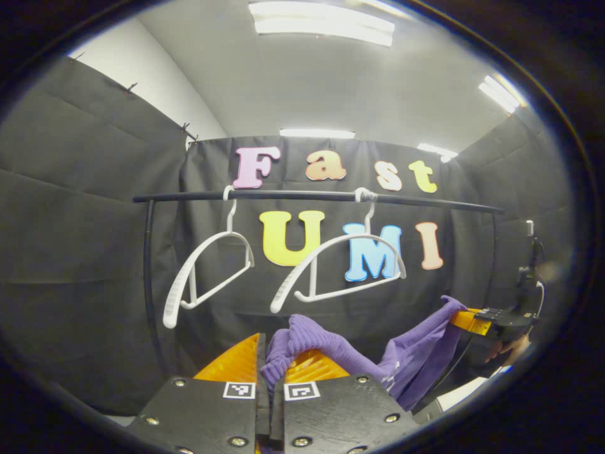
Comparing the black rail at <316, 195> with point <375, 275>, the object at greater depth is point <375, 275>.
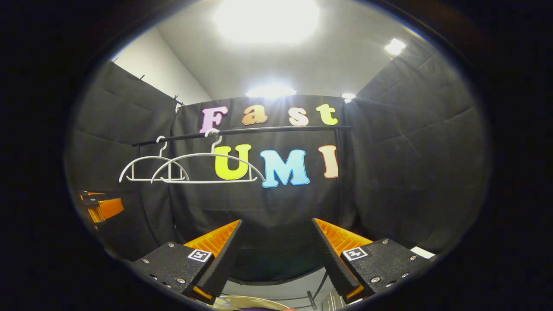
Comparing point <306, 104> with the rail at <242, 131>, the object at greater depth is point <306, 104>.
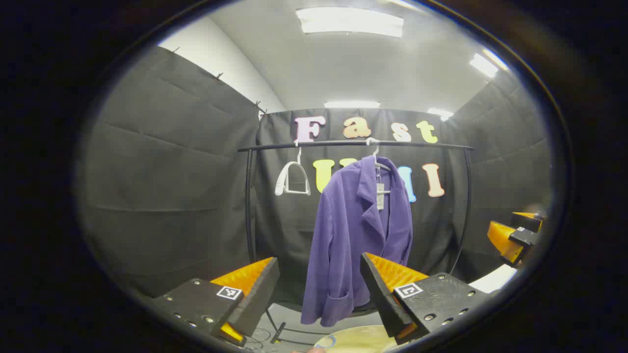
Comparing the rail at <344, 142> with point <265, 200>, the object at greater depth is point <265, 200>.
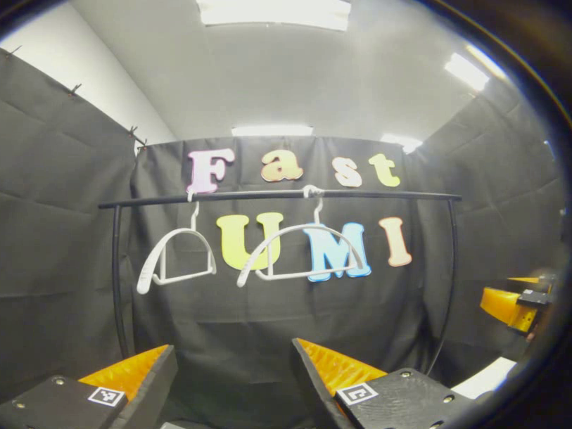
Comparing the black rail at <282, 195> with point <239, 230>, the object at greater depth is point <239, 230>.
